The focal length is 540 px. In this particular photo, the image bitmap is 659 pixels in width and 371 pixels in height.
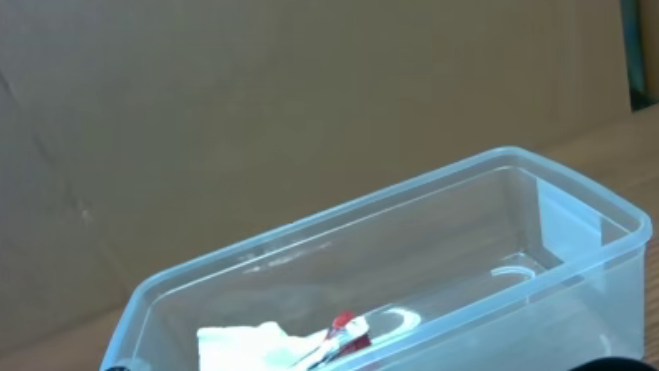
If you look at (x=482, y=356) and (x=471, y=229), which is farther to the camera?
(x=471, y=229)

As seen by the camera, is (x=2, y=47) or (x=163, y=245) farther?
(x=163, y=245)

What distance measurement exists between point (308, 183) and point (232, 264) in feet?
0.724

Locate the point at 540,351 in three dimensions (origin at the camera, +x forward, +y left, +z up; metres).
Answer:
(0.285, -0.118, -0.093)

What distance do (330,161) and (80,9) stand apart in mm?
285

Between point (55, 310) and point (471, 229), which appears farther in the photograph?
point (55, 310)

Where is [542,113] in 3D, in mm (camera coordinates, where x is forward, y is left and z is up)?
(649, -267, 91)

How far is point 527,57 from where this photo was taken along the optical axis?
0.623 meters

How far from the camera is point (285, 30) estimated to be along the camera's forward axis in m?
0.573

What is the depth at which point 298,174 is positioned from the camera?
623 millimetres

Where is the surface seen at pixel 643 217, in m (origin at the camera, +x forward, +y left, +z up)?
(0.272, -0.170, -0.017)

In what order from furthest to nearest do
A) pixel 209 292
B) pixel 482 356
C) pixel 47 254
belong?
pixel 47 254 → pixel 209 292 → pixel 482 356

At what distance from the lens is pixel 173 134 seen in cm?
58.7

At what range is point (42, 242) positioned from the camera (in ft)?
1.969

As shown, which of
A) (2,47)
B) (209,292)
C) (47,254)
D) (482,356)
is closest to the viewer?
(482,356)

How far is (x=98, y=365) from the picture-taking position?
53.9 cm

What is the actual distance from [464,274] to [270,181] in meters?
0.258

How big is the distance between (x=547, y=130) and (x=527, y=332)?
44.1cm

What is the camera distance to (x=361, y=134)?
2.034ft

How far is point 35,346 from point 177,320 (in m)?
0.301

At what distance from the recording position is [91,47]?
0.550 meters

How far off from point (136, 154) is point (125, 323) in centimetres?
26.7

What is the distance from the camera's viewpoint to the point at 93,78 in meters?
0.559
